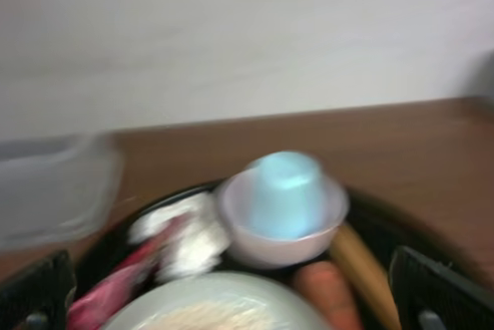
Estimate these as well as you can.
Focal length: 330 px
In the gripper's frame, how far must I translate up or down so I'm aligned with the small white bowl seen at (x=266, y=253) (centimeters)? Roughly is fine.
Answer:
The TCP, moving up or down in the gripper frame to center on the small white bowl seen at (x=266, y=253), needs to go 14 cm down.
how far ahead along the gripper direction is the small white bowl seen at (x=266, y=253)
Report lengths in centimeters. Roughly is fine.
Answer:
Around 15 cm to go.
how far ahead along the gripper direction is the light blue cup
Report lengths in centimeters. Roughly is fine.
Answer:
Around 16 cm to go.
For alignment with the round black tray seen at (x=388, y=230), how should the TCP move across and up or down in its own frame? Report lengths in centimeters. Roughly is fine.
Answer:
The sideways and vertical offset from the gripper's axis to the round black tray seen at (x=388, y=230) is 16 cm to the right and 15 cm down.
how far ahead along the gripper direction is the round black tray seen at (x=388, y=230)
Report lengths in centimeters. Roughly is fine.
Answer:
Around 20 cm to go.
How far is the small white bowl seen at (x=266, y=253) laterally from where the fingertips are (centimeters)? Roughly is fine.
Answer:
That's 3 cm to the right.
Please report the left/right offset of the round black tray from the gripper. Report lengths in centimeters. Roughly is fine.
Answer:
16 cm to the right to line up with the round black tray.
